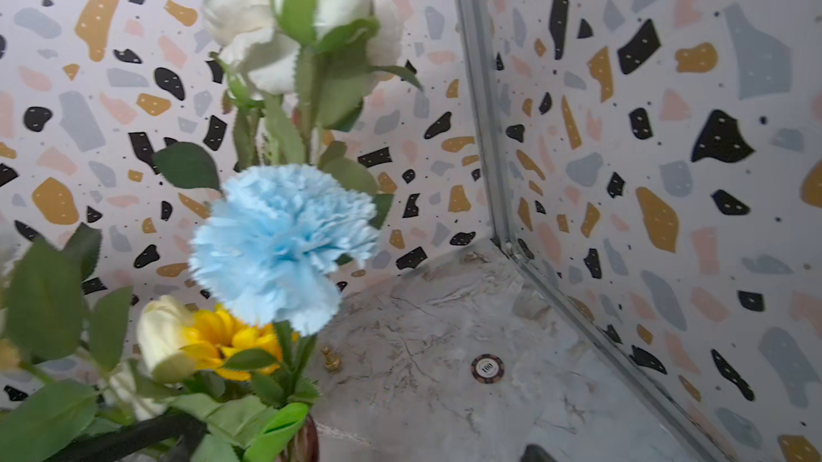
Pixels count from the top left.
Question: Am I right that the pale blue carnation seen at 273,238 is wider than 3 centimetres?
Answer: Yep.

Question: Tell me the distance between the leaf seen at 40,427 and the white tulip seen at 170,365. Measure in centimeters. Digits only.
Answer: 6

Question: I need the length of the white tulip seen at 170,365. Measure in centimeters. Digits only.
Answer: 4

